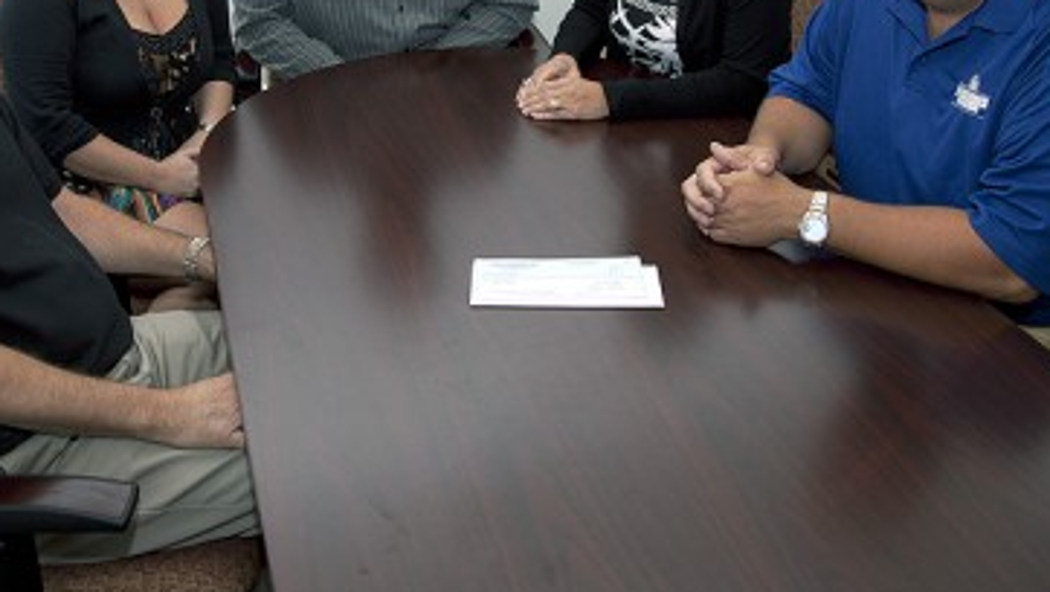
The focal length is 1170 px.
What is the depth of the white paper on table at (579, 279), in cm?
146.6
